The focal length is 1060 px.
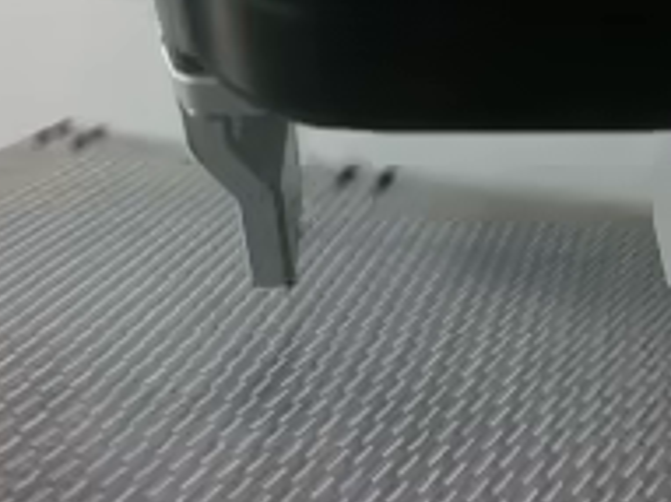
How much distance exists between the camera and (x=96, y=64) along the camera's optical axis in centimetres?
135.2

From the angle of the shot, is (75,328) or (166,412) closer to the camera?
(166,412)

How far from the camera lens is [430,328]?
0.565 metres

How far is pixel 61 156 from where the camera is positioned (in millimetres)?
807

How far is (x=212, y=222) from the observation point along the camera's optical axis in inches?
27.30

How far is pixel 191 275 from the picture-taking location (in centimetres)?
61.5

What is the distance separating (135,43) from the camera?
132.3cm

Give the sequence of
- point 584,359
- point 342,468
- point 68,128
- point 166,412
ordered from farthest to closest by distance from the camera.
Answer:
1. point 68,128
2. point 584,359
3. point 166,412
4. point 342,468

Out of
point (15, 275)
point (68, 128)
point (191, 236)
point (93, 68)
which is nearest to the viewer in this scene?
point (15, 275)

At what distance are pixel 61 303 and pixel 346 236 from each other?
18.7 cm

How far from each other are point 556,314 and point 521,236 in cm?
11.6

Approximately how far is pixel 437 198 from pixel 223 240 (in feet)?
0.556

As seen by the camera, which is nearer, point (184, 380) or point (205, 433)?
point (205, 433)

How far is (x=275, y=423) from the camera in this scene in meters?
0.472

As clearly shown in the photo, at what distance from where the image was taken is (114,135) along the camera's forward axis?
85.4 centimetres

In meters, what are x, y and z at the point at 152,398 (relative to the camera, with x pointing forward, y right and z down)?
(0.490, -0.082, 0.067)

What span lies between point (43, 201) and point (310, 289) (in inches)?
8.62

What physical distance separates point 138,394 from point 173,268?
14.3 centimetres

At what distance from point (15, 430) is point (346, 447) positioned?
140 mm

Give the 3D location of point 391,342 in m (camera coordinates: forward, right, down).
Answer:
(0.546, 0.029, 0.047)

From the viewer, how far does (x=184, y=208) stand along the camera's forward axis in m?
0.714

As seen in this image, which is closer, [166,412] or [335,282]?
[166,412]

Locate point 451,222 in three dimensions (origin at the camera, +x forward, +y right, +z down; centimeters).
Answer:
(71.1, 7.8, -1.9)
